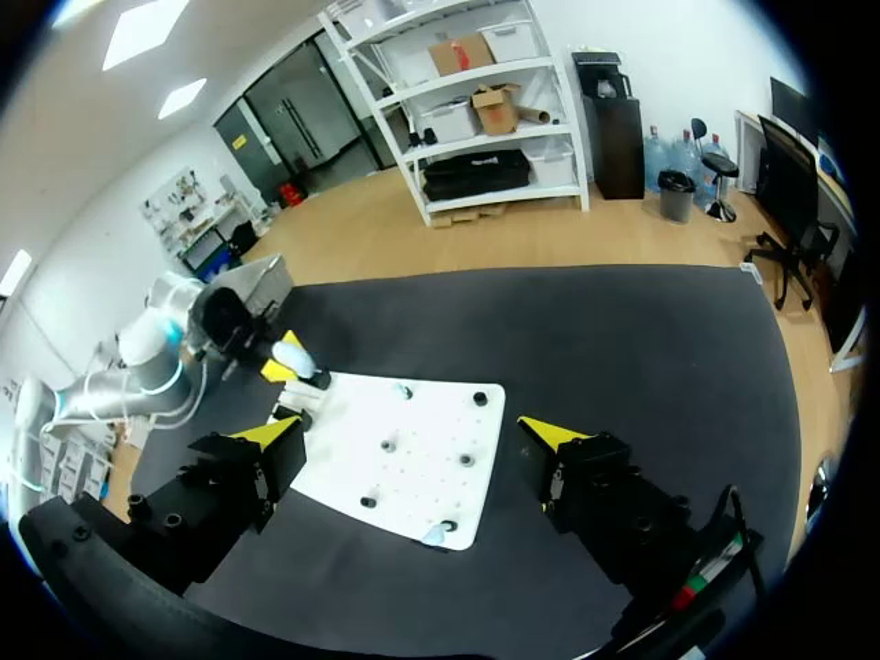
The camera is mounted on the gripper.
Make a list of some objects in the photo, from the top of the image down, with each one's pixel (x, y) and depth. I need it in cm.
- cardboard box: [498, 114]; 123.5 cm
- white storage box: [453, 121]; 139.8 cm
- black cabinet: [613, 124]; 115.9 cm
- white metal shelf: [524, 131]; 131.2 cm
- white storage box: [552, 162]; 150.2 cm
- black bag: [473, 173]; 178.5 cm
- white metal shelf: [532, 191]; 169.1 cm
- white perforated board: [407, 458]; 25.7 cm

